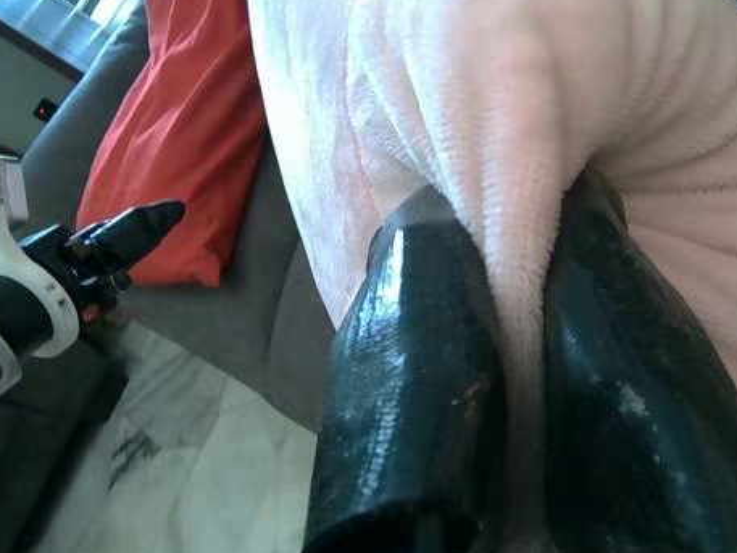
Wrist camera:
A string stretched from the plush fabric seen at column 634, row 42 to point column 460, row 144 would measure 29 mm.
Going straight from point column 307, row 66 to point column 200, row 71 covers 722 mm.
The camera sees the plush fabric seen at column 634, row 42 at a depth of 78 mm.
Taking depth into account, point column 447, row 257 and point column 703, row 112 are 54 mm apart.
From the lens, point column 200, row 71 is about 779 mm away.
From point column 626, row 63 to point column 507, row 241 it is 34 mm.
